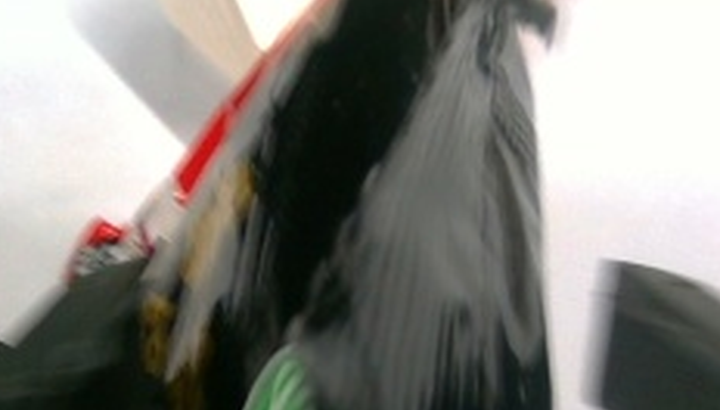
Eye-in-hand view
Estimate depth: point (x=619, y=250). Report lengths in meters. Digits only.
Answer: 0.216
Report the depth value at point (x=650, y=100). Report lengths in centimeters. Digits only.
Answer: 24.7
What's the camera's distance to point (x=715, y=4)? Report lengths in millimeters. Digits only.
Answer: 268
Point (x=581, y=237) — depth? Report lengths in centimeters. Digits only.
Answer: 22.1
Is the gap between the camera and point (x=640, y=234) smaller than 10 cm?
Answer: No
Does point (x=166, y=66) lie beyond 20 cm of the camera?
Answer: Yes
